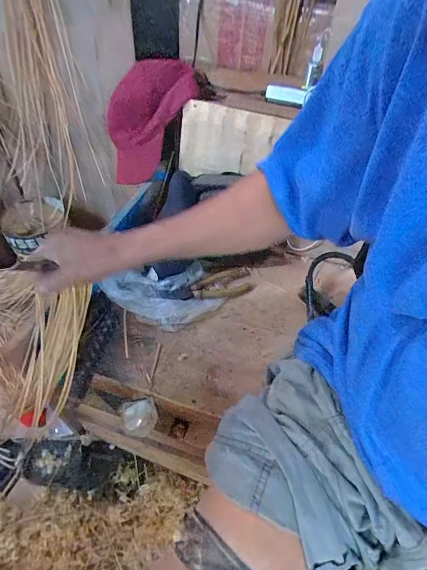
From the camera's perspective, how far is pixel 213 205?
0.404 meters

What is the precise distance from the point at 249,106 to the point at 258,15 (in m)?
0.203

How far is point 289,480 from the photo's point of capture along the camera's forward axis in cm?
32.9

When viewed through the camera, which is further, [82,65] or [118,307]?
[82,65]

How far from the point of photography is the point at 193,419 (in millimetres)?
513

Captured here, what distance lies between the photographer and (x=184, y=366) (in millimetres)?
540

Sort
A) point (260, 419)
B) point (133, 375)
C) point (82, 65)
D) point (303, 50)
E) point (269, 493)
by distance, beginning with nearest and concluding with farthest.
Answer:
1. point (269, 493)
2. point (260, 419)
3. point (133, 375)
4. point (303, 50)
5. point (82, 65)

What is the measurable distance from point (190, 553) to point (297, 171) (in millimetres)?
373

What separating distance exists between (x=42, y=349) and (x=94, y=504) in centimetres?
36.6

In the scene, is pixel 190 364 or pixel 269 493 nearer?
pixel 269 493

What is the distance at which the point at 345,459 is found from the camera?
0.326 meters

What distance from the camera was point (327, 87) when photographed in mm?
284

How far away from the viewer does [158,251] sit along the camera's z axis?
0.399m

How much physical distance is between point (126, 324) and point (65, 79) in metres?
0.545

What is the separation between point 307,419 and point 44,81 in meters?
0.813

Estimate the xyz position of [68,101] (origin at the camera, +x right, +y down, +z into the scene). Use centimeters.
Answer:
(-33.5, -42.5, 82.2)

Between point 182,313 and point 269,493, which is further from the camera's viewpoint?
point 182,313

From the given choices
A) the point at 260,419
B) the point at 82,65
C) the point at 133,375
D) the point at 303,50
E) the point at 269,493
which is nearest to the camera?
the point at 269,493

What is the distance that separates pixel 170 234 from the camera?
1.292ft

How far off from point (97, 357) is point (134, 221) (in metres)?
0.278

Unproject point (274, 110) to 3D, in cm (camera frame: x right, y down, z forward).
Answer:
(11.3, -32.2, 64.9)

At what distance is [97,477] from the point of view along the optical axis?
0.663 metres

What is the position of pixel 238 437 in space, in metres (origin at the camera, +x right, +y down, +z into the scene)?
(0.027, 0.163, 0.367)
